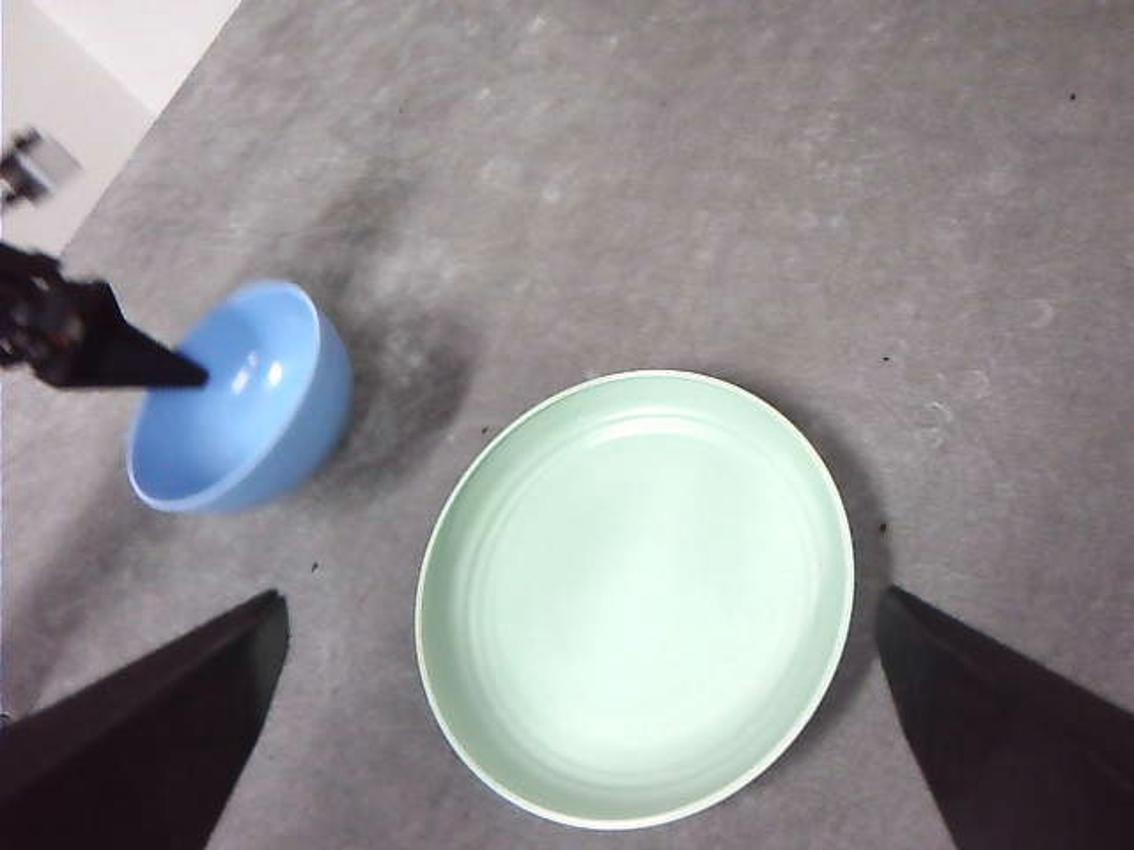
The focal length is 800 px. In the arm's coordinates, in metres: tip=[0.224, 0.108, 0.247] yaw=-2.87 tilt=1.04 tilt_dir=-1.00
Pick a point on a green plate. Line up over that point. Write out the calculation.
Green plate: pixel (633, 594)
Spot straight below the gripper: (854, 818)
Offset right in the image ~ -0.076 m
Offset up in the image ~ 0.092 m
Image right, in the arm's axes = (cos(yaw), sin(yaw)) = (cos(-2.87), sin(-2.87)) = (-0.963, -0.268)
Image up, in the arm's axes = (-sin(yaw), cos(yaw)) = (0.268, -0.963)
Move = offset right * image right + offset up * image up = -0.076 * (-0.963, -0.268) + 0.092 * (0.268, -0.963) = (0.098, -0.068) m
New position = tip + move = (0.224, 0.108) + (0.098, -0.068) = (0.322, 0.040) m
Length of the move = sqrt(0.098**2 + (-0.068)**2) = 0.119 m
Already lined up (within 0.02 m)? 0.119 >= 0.02, so no
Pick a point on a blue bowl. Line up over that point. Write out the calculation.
Blue bowl: pixel (241, 397)
Spot straight below the gripper: (854, 818)
Offset right in the image ~ -0.308 m
Offset up in the image ~ 0.238 m
Image right, in the arm's axes = (cos(yaw), sin(yaw)) = (cos(-2.87), sin(-2.87)) = (-0.963, -0.268)
Image up, in the arm's axes = (-sin(yaw), cos(yaw)) = (0.268, -0.963)
Move = offset right * image right + offset up * image up = -0.308 * (-0.963, -0.268) + 0.238 * (0.268, -0.963) = (0.360, -0.147) m
New position = tip + move = (0.224, 0.108) + (0.360, -0.147) = (0.584, -0.039) m
Length of the move = sqrt(0.360**2 + (-0.147)**2) = 0.389 m
Already lined up (within 0.02 m)? 0.389 >= 0.02, so no
